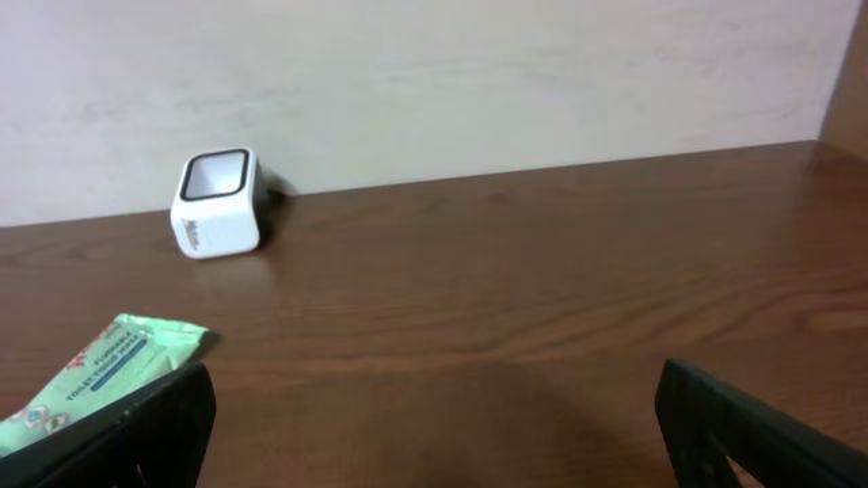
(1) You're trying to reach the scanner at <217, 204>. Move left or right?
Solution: left
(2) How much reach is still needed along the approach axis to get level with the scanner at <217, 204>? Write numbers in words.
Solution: thirty-six centimetres
